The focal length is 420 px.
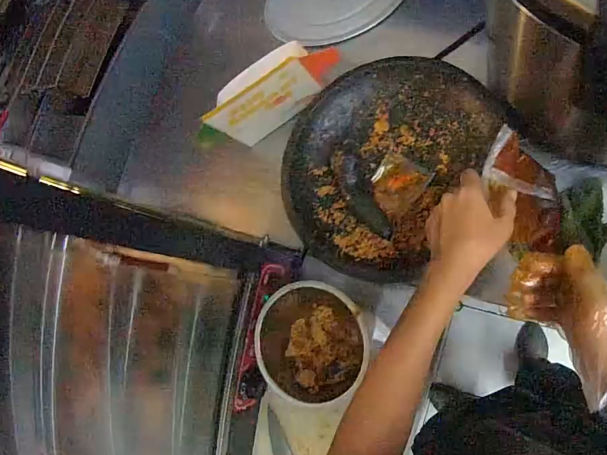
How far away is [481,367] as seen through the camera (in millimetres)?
1171

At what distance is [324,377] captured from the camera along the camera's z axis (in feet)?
1.864

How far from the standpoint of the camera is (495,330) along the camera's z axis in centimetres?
119.6

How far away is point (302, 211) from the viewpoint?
2.048 ft

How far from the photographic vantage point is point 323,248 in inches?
23.84

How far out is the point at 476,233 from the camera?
0.392 metres

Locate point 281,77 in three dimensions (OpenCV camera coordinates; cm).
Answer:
(-4.4, -22.3, 60.4)

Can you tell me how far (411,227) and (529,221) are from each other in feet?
0.553

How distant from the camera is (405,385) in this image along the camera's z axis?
1.251 ft

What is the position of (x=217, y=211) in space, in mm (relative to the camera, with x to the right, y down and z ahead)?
(-176, -32, 833)

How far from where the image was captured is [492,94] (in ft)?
1.791

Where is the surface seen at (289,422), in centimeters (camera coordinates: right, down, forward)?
(-4.0, 30.6, 62.2)

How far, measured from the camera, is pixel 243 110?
63.7 cm

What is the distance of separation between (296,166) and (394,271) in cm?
21.6
